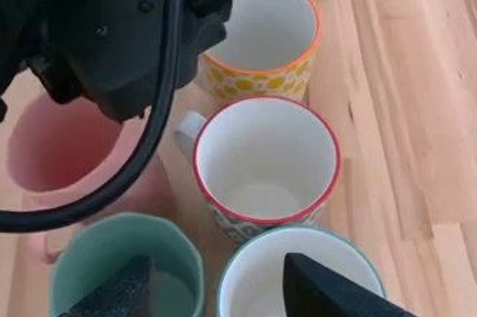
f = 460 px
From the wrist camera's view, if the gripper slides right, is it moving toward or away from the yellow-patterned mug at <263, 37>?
toward
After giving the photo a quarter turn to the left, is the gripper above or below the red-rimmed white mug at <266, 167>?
below
